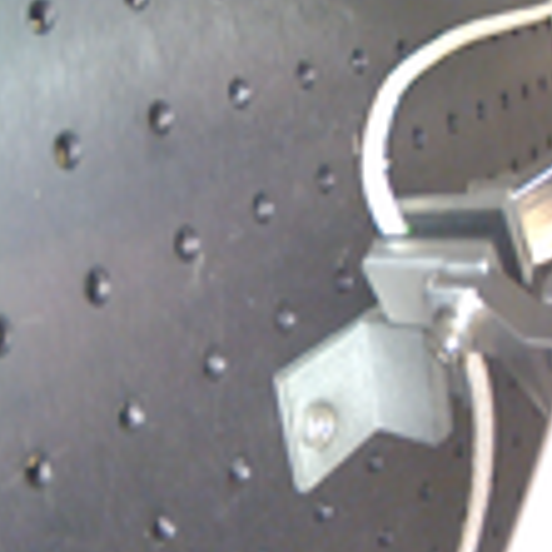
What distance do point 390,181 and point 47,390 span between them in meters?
0.119

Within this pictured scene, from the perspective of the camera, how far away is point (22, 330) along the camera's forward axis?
10.6 cm

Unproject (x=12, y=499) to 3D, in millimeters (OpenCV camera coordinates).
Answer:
(-58, 37, 104)

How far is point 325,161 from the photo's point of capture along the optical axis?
0.158 meters

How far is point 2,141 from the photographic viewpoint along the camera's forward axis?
103 mm

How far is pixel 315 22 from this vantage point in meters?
0.155

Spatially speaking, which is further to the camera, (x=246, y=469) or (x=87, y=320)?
(x=246, y=469)

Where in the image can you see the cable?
(380, 116)

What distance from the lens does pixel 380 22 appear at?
173 mm

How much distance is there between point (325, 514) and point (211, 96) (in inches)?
3.94

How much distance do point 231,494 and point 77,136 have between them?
0.079m

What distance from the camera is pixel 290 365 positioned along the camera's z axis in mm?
150

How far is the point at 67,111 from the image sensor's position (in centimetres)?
11.2

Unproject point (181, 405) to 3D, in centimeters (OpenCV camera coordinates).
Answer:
(-2.4, 2.4, 13.0)

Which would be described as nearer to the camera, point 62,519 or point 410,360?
point 62,519

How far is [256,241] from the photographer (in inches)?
5.63

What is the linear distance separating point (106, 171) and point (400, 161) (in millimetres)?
103

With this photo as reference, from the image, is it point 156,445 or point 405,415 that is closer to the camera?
point 156,445

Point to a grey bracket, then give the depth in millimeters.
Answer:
[380,395], 166 millimeters
